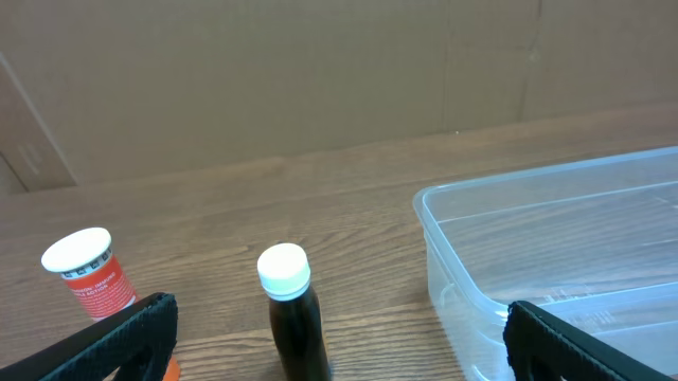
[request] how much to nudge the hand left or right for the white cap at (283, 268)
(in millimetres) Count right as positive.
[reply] -30
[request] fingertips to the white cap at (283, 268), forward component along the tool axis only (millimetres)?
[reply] 75
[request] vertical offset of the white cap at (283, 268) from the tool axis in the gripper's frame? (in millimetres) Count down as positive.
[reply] 45
